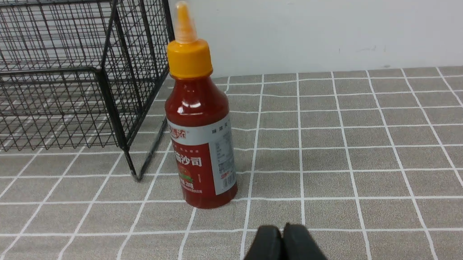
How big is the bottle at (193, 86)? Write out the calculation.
Actual size ≈ 17.4 cm
Edges: (184, 2), (208, 208)
Size in pixels = √((208 - 184)² + (208 - 2)²) = 207 px
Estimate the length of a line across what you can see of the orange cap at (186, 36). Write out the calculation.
Actual size ≈ 5.4 cm
Edges: (181, 1), (192, 78)
Size in pixels = √((192 - 181)² + (78 - 1)²) = 78 px
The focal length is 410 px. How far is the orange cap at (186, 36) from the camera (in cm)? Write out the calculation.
Depth = focal length · actual size / size in pixels = 410 · 5.4 / 78 = 28.4 cm
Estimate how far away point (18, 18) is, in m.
0.563
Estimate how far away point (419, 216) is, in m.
0.347
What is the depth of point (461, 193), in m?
0.367
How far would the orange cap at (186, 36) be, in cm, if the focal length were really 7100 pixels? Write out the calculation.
Depth = focal length · actual size / size in pixels = 7100 · 5.4 / 78 = 491.5 cm
